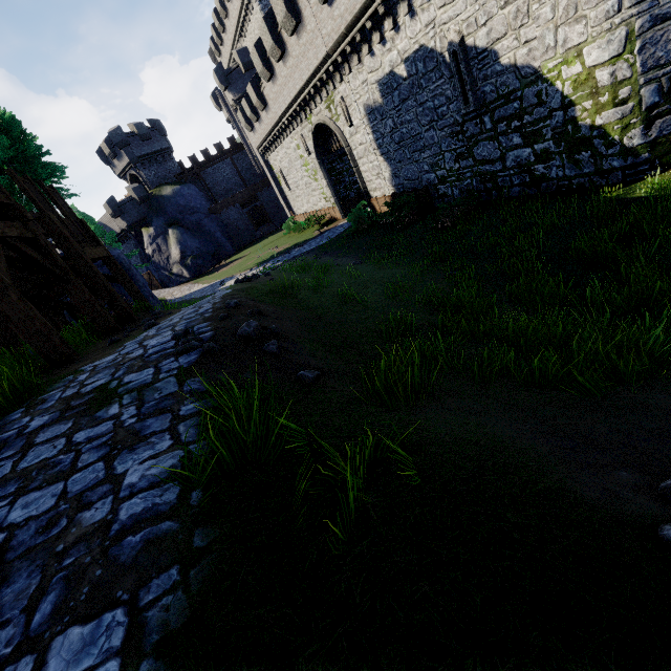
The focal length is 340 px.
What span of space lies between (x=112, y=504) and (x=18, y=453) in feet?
5.42

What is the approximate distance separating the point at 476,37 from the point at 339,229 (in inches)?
546

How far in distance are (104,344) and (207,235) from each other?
1478 inches

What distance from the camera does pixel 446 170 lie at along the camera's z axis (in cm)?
1500

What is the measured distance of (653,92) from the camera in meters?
8.37

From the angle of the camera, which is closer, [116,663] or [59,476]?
[116,663]

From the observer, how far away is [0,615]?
5.50ft

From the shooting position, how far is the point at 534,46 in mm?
9594

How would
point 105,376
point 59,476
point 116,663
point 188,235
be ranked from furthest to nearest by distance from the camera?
point 188,235
point 105,376
point 59,476
point 116,663

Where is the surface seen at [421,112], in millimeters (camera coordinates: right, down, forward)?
(3694, -9515, 14328)

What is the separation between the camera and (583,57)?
8.80m

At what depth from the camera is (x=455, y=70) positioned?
38.9ft

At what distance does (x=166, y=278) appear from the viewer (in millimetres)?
40281

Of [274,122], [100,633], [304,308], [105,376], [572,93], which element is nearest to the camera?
[100,633]

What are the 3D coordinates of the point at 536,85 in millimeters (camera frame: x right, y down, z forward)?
(6040, -7523, 10094)

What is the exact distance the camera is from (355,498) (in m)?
1.83

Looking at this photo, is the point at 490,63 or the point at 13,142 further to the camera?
the point at 13,142

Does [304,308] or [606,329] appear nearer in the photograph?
[606,329]

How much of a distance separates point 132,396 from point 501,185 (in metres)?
14.4

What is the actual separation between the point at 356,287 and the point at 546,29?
871cm

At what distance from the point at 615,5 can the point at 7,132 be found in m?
29.9

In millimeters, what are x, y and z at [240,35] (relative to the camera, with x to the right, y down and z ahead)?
(-10570, -33462, 37375)

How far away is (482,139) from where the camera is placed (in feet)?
41.4
